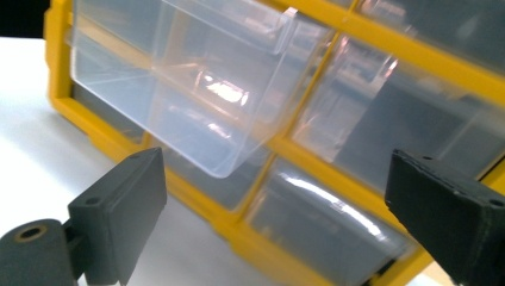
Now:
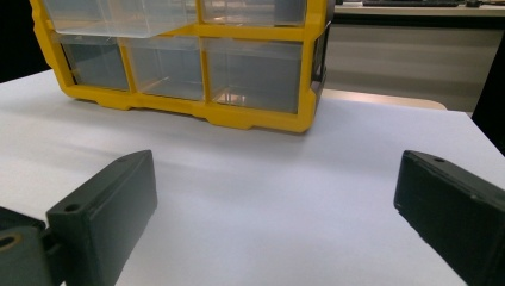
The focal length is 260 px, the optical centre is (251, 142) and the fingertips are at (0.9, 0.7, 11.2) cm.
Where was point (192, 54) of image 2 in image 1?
[251, 167]
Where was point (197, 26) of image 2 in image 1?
[278, 140]
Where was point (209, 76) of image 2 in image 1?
[255, 197]
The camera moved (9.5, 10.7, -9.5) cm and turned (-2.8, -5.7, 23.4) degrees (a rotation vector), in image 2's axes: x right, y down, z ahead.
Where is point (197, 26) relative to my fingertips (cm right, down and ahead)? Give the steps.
In image 1: (278, 140)
Lens distortion: small
Without the rotation = (278, 140) rotated by (2.8, 5.7, -23.4) degrees = (298, 111)
Parallax in x = 298 - 197 = 101 px
Pixels from centre = 298 - 251 = 47 px
Depth = (focal length · move right - pixels from centre · move ahead) / parallax = (260 · 9.5 - 47 · (-9.5)) / 101 = (2470 - (-446.5)) / 101 = 2916.5 / 101 = 28.9 cm
Right of the camera = (x - centre x) · depth / focal length = (197 - 251) · 28.9 / 260 = -6.0 cm
Down from the camera = (y - centre y) · depth / focal length = (26 - 142) · 28.9 / 260 = -12.9 cm
From the fingertips = (right, down, depth) - fingertips = (-6.0, -12.9, 28.9) - (0.9, 0.7, 11.2) = (-6.9, -13.6, 17.7) cm
Between the fingers? no
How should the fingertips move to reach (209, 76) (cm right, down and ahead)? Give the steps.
In image 1: (255, 197)
Lens distortion: small
Without the rotation = (255, 197) rotated by (2.8, 5.7, -23.4) degrees = (299, 173)
Parallax in y = 173 - 76 = 97 px
Pixels from centre = 173 - 142 = 31 px
Depth = (focal length · move down - pixels from centre · move ahead) / parallax = (260 · 10.7 - 31 · (-9.5)) / 97 = (2782 - (-294.5)) / 97 = 3076.5 / 97 = 31.7 cm
Right of the camera = (x - centre x) · depth / focal length = (209 - 251) · 31.7 / 260 = -5.1 cm
Down from the camera = (y - centre y) · depth / focal length = (76 - 142) · 31.7 / 260 = -8.0 cm
From the fingertips = (right, down, depth) - fingertips = (-5.1, -8.0, 31.7) - (0.9, 0.7, 11.2) = (-6.0, -8.7, 20.5) cm
Between the fingers? no
